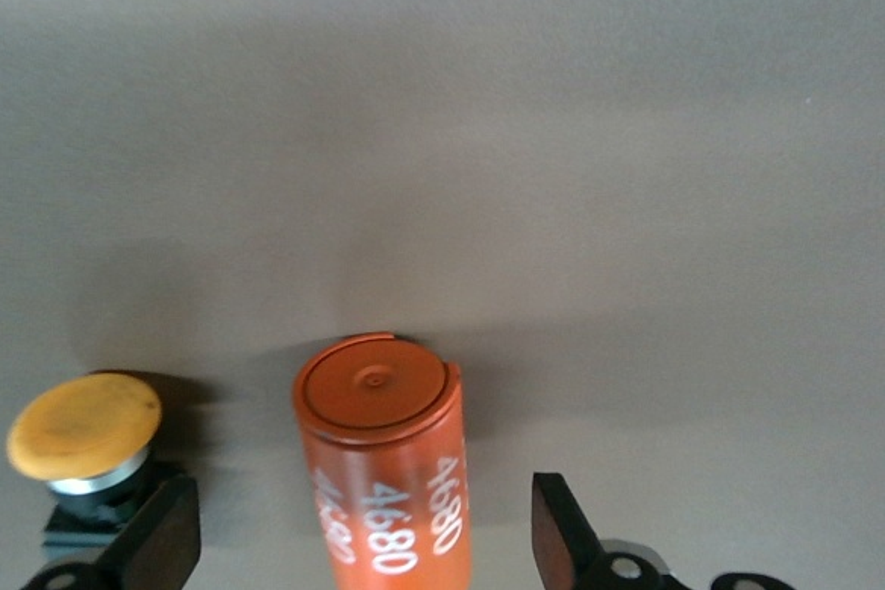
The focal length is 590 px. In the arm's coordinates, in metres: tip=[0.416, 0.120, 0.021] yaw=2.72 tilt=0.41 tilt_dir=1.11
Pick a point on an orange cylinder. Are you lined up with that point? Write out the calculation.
Orange cylinder: at (384, 490)
Spot straight below the gripper: (367, 491)
Gap right in the picture: about 0.005 m
Gap up in the picture: about 0.011 m
Picture right, in the arm's axes = (cos(yaw), sin(yaw)) = (cos(2.72), sin(2.72)) = (-0.912, 0.409)
Picture up, in the arm's axes = (-sin(yaw), cos(yaw)) = (-0.409, -0.912)
Move = gap right * picture right + gap up * picture up = 0.005 * (-0.912, 0.409) + 0.011 * (-0.409, -0.912) = (-0.009, -0.008) m
Goal = tip + move = (0.416, 0.120) + (-0.009, -0.008) = (0.407, 0.112) m
Length of the move = sqrt((-0.009)^2 + (-0.008)^2) = 0.012 m
Lined up (within 0.02 m)? 0.012 < 0.02, so yes
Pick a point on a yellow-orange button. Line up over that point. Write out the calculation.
Yellow-orange button: at (82, 431)
Spot straight below the gripper: (367, 491)
Gap right in the picture: about -0.081 m
Gap up in the picture: about 0.016 m
Picture right, in the arm's axes = (cos(yaw), sin(yaw)) = (cos(2.72), sin(2.72)) = (-0.912, 0.409)
Picture up, in the arm's axes = (-sin(yaw), cos(yaw)) = (-0.409, -0.912)
Move = gap right * picture right + gap up * picture up = -0.081 * (-0.912, 0.409) + 0.016 * (-0.409, -0.912) = (0.067, -0.048) m
Goal = tip + move = (0.416, 0.120) + (0.067, -0.048) = (0.483, 0.072) m
Length of the move = sqrt(0.067^2 + (-0.048)^2) = 0.082 m
Lined up already (within 0.02 m)? 0.082 >= 0.02, so no
